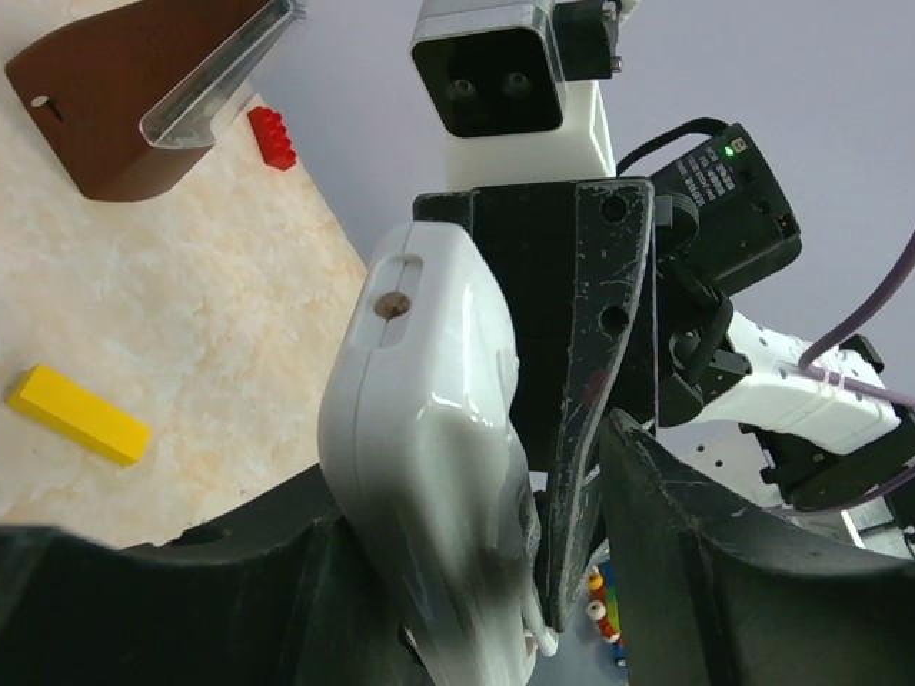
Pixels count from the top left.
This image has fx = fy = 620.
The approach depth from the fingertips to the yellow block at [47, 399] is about 11.6 cm.
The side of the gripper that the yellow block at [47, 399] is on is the left.
